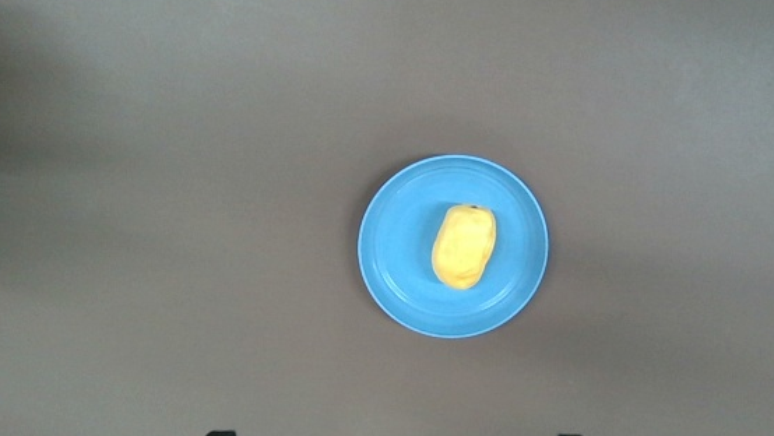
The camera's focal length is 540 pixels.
Would you advise leaving a smaller empty area for the plate at (404, 215) than for the potato on a desk?

No.

A case fits the plate at (404, 215) snugly. Would there be room to spare if the potato were put in it instead?

Yes.

